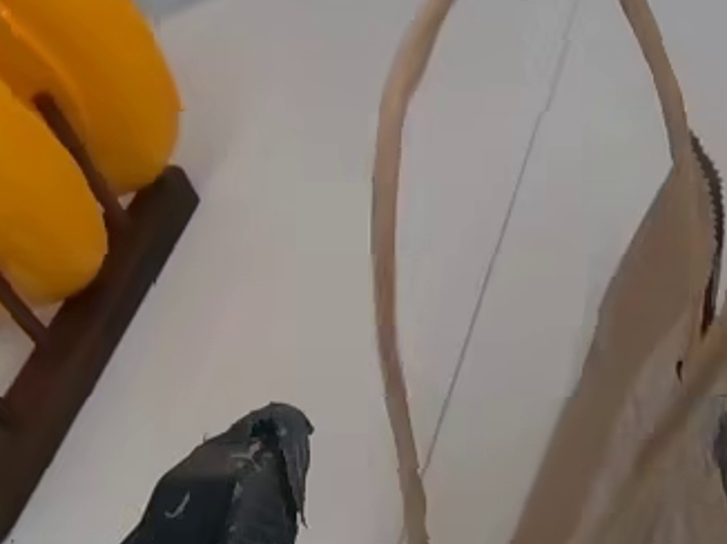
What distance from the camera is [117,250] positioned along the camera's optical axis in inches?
15.87

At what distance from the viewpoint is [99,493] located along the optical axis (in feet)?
1.095

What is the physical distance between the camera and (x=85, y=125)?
0.374 meters

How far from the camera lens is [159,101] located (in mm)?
380

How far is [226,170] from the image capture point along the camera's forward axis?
1.506 feet

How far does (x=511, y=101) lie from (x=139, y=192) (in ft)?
0.600

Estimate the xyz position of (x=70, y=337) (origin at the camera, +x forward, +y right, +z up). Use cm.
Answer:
(37.2, -12.0, -2.8)

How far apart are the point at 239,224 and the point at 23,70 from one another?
0.114 m

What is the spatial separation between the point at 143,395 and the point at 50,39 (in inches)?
5.51

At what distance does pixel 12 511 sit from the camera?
0.332 m

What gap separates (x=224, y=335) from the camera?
37.6cm

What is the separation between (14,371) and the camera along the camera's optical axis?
38.9 centimetres

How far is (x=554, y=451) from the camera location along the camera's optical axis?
29.0 centimetres

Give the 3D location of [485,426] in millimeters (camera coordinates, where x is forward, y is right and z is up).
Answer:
(305, 43, -55)

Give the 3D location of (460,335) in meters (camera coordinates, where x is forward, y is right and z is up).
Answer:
(0.339, 0.038, -0.025)

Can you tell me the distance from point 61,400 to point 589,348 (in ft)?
0.684

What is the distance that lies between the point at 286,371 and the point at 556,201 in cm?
13.5

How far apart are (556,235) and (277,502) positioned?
11.34 inches
